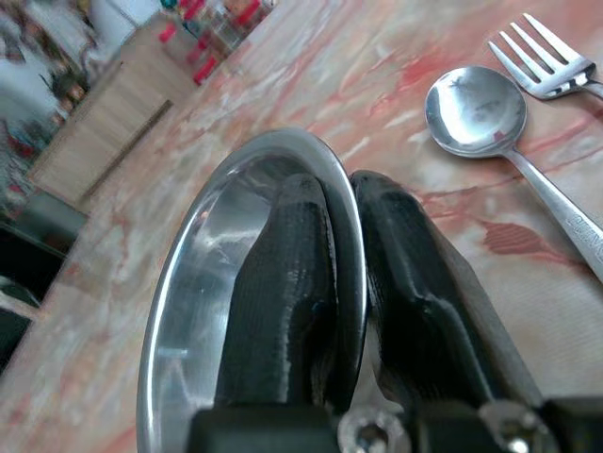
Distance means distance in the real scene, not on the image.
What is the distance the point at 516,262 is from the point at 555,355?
0.03 meters

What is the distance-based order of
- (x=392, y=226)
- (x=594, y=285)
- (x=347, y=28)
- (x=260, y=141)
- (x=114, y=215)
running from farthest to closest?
(x=114, y=215), (x=347, y=28), (x=260, y=141), (x=594, y=285), (x=392, y=226)

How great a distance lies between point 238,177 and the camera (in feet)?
0.50

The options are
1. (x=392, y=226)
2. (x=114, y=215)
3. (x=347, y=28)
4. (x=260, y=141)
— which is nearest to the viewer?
(x=392, y=226)

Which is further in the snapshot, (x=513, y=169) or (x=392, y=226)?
(x=513, y=169)

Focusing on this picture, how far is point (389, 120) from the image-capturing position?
0.24 meters

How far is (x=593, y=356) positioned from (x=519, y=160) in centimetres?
7.5

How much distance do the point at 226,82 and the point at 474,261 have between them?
0.60m

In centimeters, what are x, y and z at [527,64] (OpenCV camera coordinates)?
(10.4, -7.2, 17.3)

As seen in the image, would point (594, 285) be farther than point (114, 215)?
No

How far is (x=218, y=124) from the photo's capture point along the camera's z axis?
541 millimetres

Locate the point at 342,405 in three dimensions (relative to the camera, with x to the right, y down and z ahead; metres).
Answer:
(0.007, 0.033, 0.068)

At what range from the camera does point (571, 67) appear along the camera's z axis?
15.6 centimetres

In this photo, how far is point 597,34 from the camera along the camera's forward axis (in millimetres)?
161

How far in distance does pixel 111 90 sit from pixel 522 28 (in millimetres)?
1195

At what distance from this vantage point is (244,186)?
6.15 inches

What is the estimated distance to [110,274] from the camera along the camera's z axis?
48.8 cm

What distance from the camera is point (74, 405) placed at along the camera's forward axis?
0.33 m

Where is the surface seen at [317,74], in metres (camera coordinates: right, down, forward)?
(0.017, -0.148, 0.380)

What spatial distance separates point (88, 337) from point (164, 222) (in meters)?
0.15

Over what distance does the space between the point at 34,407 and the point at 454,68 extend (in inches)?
19.91

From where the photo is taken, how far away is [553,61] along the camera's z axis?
6.47 inches

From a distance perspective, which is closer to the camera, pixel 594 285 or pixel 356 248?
pixel 356 248
